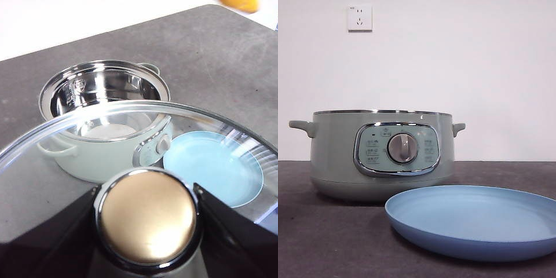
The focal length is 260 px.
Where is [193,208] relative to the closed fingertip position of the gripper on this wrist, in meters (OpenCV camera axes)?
(0.018, 0.000, -0.030)

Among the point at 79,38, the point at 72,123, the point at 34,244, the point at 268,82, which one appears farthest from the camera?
the point at 79,38

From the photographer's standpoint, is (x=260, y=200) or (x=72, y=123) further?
(x=260, y=200)

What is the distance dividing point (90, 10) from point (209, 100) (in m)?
0.52

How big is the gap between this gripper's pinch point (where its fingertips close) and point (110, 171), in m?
0.34

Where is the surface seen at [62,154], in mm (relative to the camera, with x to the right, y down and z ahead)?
(-130, 26, 451)

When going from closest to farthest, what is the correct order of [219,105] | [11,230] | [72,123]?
1. [72,123]
2. [11,230]
3. [219,105]

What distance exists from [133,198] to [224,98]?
65.2 centimetres

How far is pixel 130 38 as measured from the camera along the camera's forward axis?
0.93 m

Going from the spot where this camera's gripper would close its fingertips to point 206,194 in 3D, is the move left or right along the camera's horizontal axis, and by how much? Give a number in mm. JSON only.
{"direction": "right", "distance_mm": 26}

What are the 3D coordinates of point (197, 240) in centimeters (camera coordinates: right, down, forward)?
(2.2, 3.8, 9.9)

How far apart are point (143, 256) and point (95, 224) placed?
27mm

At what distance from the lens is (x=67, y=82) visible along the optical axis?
20.96 inches

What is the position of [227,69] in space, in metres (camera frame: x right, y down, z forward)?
(0.268, -0.210, 0.793)

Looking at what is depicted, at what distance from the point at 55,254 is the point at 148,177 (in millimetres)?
45

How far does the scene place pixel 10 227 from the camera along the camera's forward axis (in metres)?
0.44

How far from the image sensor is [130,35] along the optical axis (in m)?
0.95

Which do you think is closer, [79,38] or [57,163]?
[57,163]

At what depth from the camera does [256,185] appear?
50.1 centimetres

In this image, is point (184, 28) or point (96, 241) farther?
point (184, 28)

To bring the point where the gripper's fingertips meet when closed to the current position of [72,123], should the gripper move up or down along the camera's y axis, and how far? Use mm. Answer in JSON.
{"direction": "up", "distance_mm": 39}

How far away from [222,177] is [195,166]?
0.189 ft

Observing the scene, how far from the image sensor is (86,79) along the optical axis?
21.97 inches

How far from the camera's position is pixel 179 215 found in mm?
98

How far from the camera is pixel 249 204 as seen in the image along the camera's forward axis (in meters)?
0.49

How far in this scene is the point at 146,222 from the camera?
0.10 meters

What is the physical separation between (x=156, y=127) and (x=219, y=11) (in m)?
0.89
